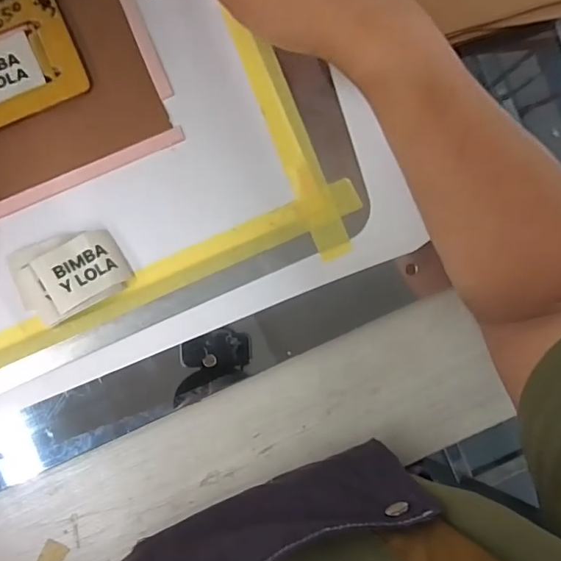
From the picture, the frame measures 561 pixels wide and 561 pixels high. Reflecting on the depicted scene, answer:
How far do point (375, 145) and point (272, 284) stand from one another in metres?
0.123

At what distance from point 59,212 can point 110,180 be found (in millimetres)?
42

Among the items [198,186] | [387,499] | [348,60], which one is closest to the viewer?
[387,499]

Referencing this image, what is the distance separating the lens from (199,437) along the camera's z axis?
0.332 meters

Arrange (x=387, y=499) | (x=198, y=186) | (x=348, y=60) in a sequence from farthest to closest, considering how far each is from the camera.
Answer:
(x=198, y=186), (x=348, y=60), (x=387, y=499)

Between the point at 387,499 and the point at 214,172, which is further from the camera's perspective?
the point at 214,172

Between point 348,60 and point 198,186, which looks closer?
point 348,60

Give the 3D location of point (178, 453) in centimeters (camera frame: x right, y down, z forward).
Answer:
(-7.8, 13.1, 32.8)

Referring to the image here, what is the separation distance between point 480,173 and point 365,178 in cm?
8.1

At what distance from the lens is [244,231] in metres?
0.342

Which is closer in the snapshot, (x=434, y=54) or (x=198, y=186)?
(x=434, y=54)

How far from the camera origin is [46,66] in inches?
12.90

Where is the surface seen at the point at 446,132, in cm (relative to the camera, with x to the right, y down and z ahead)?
(9.2, -8.2, 30.8)

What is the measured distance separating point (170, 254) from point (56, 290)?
8.2 centimetres

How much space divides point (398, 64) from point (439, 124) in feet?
0.137

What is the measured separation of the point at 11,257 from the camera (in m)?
0.307

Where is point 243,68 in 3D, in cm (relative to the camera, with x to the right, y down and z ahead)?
(-3.1, -14.5, 35.8)

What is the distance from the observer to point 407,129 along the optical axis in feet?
1.052

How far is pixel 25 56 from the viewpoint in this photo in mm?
328

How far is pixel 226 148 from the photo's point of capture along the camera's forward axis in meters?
0.349

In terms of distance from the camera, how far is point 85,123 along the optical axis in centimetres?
32.7

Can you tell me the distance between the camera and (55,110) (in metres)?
0.322

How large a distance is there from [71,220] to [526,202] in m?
0.287
